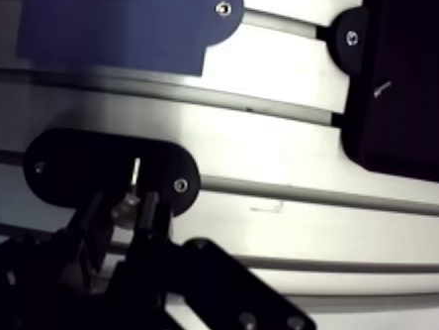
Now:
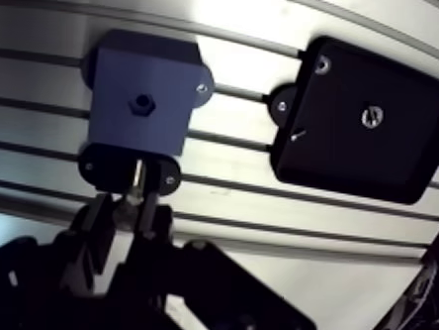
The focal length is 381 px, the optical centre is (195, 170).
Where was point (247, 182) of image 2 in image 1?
[308, 186]
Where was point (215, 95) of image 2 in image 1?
[244, 27]
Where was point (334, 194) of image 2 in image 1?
[432, 197]
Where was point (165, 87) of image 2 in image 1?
out of view
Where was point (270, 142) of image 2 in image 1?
[339, 107]
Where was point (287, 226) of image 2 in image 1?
[370, 260]
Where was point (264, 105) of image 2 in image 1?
[322, 43]
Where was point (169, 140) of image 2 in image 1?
[173, 42]
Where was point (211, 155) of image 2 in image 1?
[246, 137]
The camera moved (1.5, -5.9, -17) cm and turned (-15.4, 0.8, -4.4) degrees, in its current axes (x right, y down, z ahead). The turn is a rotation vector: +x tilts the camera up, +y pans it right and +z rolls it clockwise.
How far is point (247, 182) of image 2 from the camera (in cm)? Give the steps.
Same point in image 1: (308, 186)
Lens distortion: small
Corrected for the turn = (308, 186) rotated by (15.4, -0.8, 4.4) degrees = (307, 91)
Shift in y = 91 - 182 = -91 px
Pixels from centre = 91 - 170 = -79 px
Depth = (focal length * move down - pixels from centre * move ahead) / shift = (381 * (-5.9) - (-79) * (-17)) / (-91) = (-2247.9 - 1343) / (-91) = -3590.9 / (-91) = 39.5 cm
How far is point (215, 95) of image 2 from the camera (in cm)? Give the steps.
Same point in image 1: (244, 27)
Lens distortion: too large to triangulate
Estimated depth: about 34.3 cm
